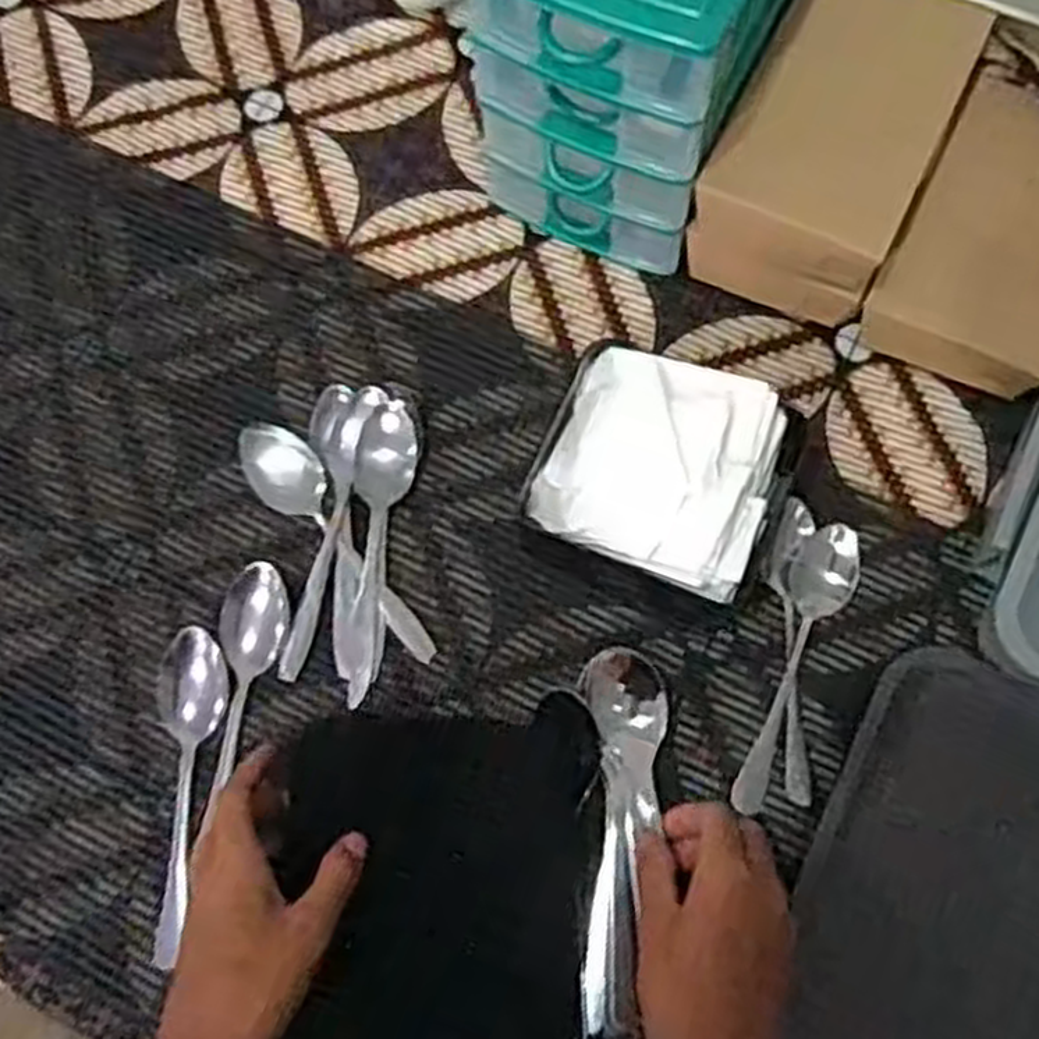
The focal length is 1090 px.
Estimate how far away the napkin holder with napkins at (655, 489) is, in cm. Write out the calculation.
Edge pixels: (557, 414), (781, 507)
True size across the line of sight ~ 13.2 cm
Apparent size = sqrt((781 - 557)**2 + (507 - 414)**2) = 243 px
Distance from the camera = focal length * true size / apparent size = 1090 * 13.2 / 243 = 59.2 cm
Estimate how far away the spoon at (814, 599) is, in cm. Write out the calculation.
Edge pixels: (849, 526), (730, 805)
True size across the line of sight ~ 16.6 cm
Apparent size = sqrt((849 - 730)**2 + (805 - 526)**2) = 303 px
Distance from the camera = focal length * true size / apparent size = 1090 * 16.6 / 303 = 59.7 cm
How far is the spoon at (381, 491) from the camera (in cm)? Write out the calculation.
Edge pixels: (393, 398), (359, 705)
True size across the line of sight ~ 17.5 cm
Apparent size = sqrt((393 - 359)**2 + (705 - 398)**2) = 309 px
Distance from the camera = focal length * true size / apparent size = 1090 * 17.5 / 309 = 61.7 cm
